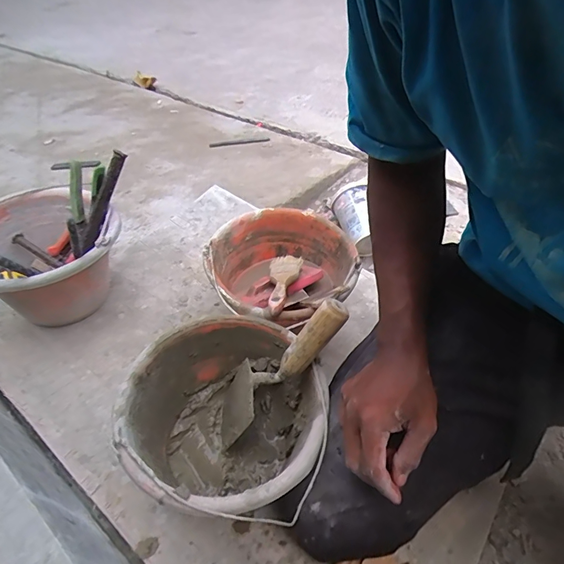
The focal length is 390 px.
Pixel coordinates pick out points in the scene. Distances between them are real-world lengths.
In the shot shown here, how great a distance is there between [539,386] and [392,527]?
0.206 metres

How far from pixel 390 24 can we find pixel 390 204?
19.7 centimetres

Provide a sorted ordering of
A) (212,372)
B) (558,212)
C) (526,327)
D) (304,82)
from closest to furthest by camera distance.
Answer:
1. (558,212)
2. (526,327)
3. (212,372)
4. (304,82)

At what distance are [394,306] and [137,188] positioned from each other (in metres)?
0.872

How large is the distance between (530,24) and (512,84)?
3.2cm

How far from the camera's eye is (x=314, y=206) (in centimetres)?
108.1

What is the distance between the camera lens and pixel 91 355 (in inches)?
25.95

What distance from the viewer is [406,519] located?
40.4 cm

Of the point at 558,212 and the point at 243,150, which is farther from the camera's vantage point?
the point at 243,150

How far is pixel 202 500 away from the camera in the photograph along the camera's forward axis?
1.234 feet

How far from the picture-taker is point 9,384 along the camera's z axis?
0.607 metres

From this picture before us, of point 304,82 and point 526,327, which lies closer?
point 526,327

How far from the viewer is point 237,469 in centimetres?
53.0

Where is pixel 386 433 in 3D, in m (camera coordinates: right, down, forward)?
(0.094, 0.136, 0.354)

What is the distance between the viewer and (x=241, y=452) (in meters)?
0.544

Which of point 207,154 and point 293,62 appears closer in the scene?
point 207,154

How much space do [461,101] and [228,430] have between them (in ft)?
1.555

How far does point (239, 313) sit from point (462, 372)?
0.975 feet

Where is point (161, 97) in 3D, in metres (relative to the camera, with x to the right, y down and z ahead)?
(-0.510, -0.784, 1.668)

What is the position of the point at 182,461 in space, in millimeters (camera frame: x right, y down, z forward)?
(-137, 246, 540)

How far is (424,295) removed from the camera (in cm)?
40.4

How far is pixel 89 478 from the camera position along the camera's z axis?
1.703ft

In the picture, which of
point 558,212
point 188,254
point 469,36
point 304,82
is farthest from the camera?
point 304,82
